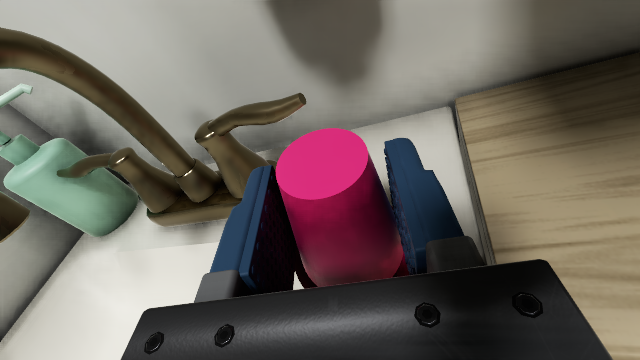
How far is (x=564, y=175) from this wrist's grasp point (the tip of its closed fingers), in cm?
12.8

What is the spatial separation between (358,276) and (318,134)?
0.06 m

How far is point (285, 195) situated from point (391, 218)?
46 mm

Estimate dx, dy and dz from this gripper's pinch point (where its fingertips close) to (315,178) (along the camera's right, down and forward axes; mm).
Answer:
(-9, -3, -35)

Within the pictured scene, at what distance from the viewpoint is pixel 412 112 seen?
255 mm

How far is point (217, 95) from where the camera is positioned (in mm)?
273

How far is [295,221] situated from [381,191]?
0.03 metres

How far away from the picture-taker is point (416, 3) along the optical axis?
0.19 meters

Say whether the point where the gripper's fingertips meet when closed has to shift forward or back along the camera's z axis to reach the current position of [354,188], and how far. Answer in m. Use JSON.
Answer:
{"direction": "back", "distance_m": 0.040}

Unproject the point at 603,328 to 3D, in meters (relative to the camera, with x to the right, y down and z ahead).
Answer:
(0.110, 0.058, 0.114)

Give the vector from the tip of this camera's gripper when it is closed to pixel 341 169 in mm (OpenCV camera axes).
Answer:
(0, -6, -35)

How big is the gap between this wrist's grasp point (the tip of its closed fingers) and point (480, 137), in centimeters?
12.6

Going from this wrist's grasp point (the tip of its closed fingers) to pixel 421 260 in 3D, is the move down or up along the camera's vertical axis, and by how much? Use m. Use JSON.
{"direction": "down", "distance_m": 0.019}

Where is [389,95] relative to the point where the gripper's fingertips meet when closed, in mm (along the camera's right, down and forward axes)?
(51, -74, 115)

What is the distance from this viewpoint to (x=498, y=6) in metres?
0.19

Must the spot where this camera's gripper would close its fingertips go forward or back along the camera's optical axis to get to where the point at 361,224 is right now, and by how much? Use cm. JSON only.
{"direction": "back", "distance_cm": 3.0}

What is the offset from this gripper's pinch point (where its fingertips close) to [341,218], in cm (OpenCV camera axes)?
(0.0, 1.0, -3.5)

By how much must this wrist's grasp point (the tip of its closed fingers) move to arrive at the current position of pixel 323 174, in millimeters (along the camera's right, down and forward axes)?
(-6, -4, -35)

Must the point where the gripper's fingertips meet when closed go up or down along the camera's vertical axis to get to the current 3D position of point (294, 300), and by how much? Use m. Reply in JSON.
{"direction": "down", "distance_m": 0.025}

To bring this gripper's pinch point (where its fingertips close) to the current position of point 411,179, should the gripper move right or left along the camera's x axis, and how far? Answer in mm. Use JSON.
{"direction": "right", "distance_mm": 22}
